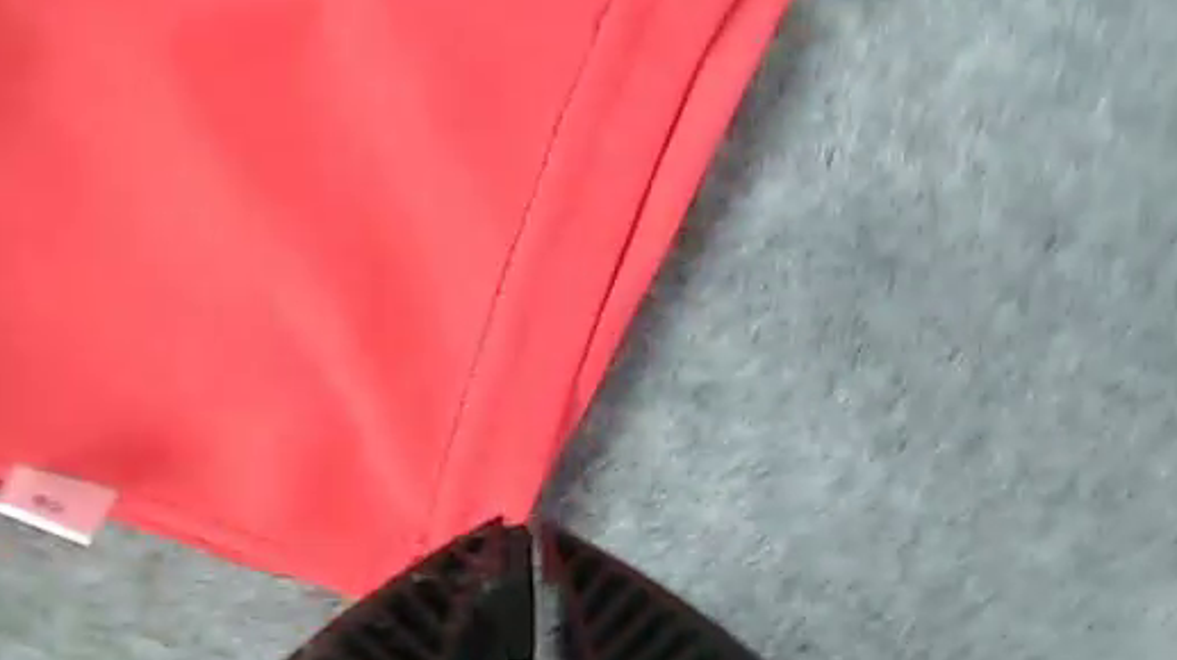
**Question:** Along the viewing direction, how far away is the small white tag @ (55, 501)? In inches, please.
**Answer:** 7.8

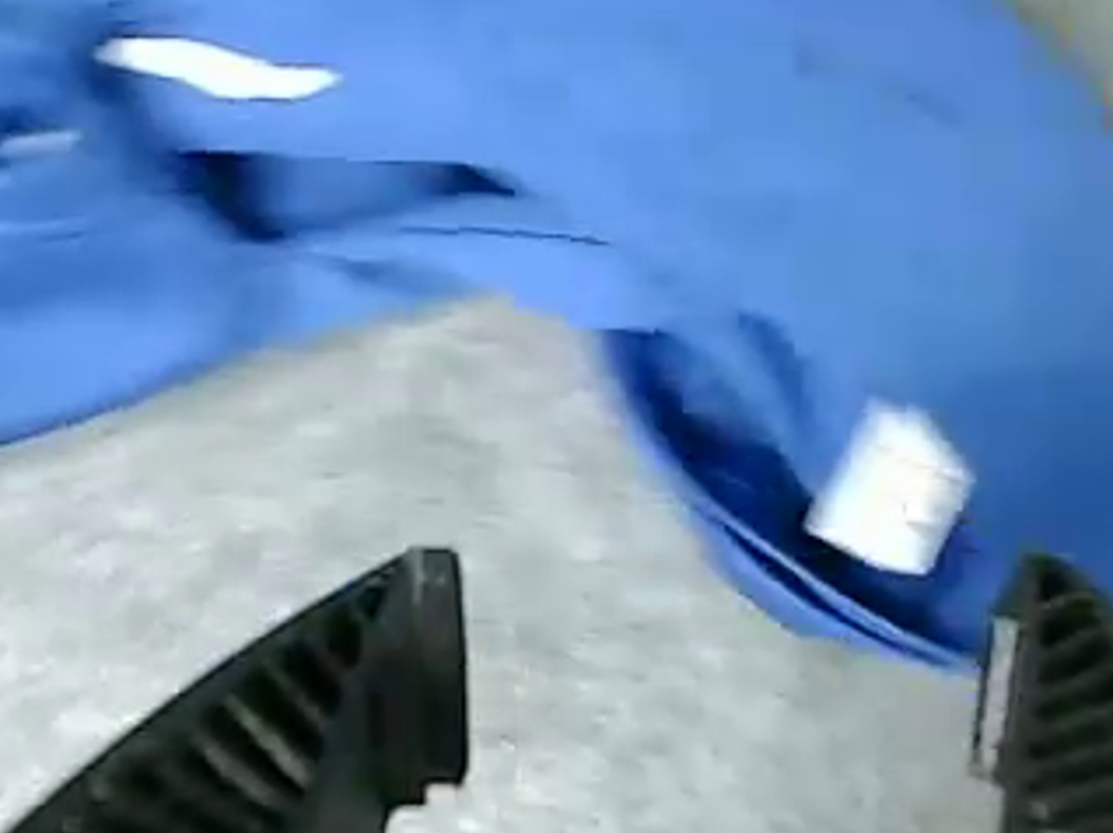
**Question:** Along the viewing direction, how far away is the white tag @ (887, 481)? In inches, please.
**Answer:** 10.4

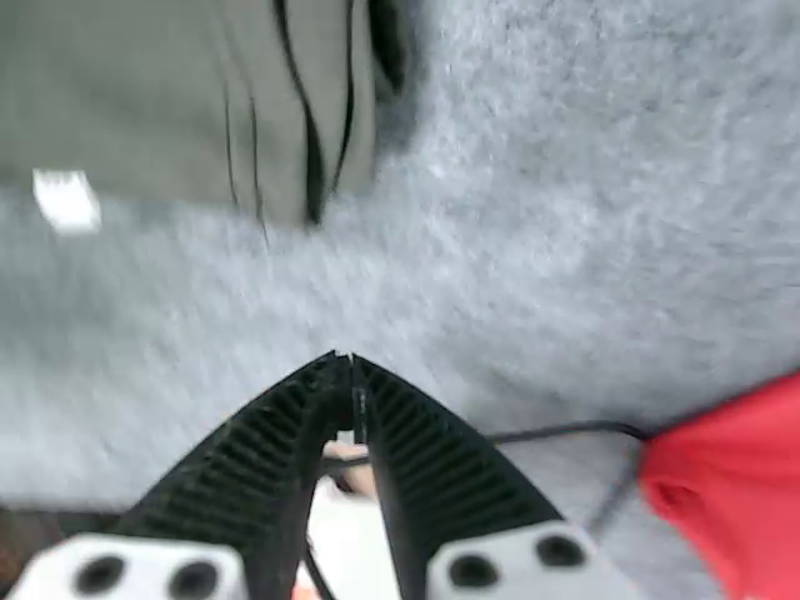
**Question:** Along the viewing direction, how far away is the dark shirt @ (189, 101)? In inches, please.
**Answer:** 6.4

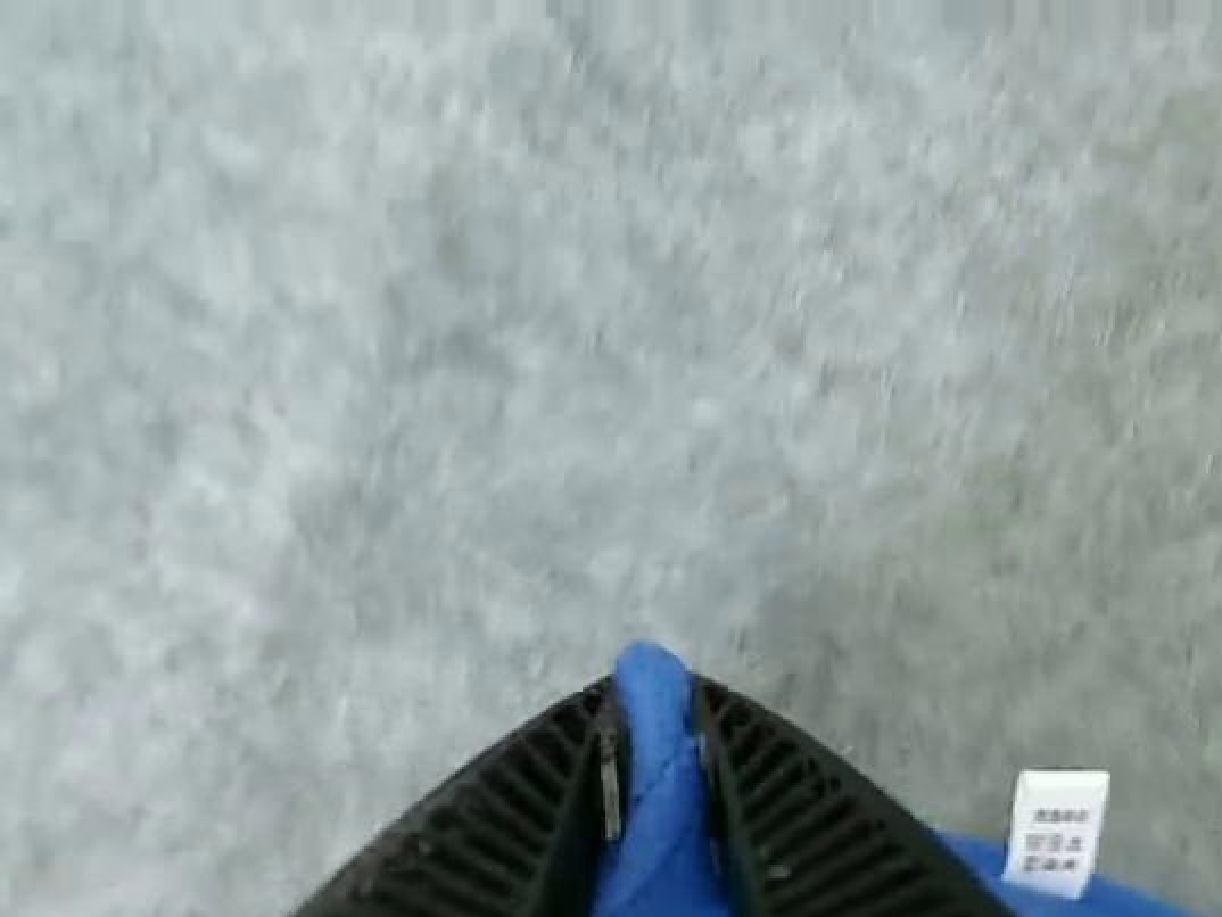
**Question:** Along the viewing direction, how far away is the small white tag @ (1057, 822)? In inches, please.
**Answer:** 6.9

